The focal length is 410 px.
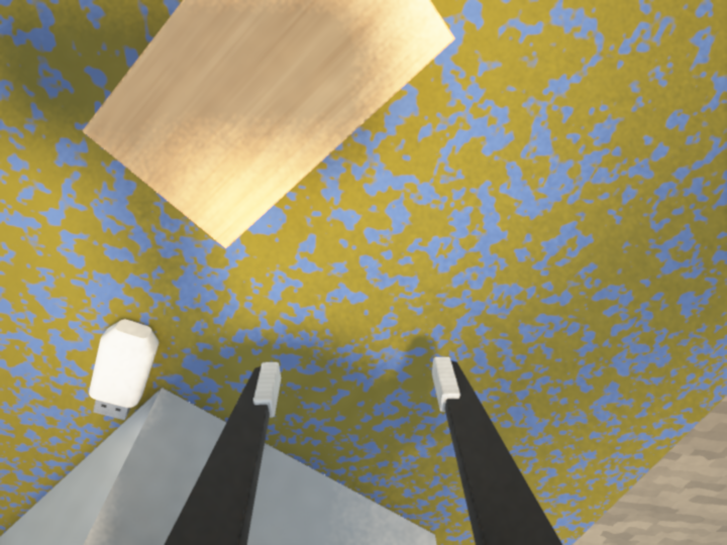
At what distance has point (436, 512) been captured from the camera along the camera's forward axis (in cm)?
22.4

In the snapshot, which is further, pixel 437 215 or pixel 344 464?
pixel 344 464

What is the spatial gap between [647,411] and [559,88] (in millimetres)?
153

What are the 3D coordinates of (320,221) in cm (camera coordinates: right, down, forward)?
(-1.4, -1.6, 12.9)

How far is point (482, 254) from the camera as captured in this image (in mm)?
137

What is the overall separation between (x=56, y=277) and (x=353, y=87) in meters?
0.120

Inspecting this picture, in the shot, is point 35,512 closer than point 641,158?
No

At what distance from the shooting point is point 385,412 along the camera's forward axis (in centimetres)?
17.8

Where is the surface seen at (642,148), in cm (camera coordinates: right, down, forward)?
(8.2, -3.6, 11.9)

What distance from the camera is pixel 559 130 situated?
0.380 feet

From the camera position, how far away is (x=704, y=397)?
179mm

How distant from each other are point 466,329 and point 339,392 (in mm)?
59

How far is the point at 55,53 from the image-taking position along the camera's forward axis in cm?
10.2

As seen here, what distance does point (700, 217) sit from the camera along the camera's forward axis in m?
0.132

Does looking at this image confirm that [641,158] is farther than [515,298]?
No

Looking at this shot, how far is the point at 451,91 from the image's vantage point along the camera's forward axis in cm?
10.9

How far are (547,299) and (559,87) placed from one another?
0.072 meters
